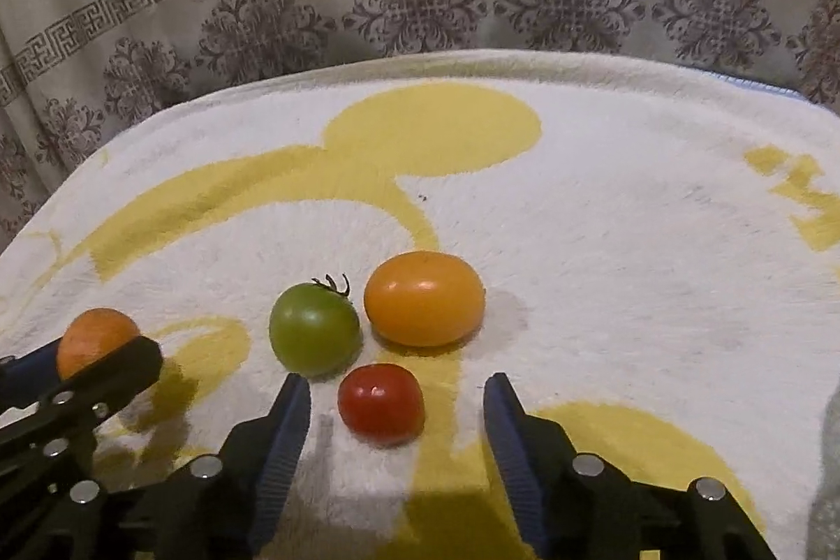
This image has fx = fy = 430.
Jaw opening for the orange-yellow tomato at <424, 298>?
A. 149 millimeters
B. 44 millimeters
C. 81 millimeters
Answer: B
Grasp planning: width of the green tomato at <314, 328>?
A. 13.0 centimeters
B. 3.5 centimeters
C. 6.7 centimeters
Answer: B
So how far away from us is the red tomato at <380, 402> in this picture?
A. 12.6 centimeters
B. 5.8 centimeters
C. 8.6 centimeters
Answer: A
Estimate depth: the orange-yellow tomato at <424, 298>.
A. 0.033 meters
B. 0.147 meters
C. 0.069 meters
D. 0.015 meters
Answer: B
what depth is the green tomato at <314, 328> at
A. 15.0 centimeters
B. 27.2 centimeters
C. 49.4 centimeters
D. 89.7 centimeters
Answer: A
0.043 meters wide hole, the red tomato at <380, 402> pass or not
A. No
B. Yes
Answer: B
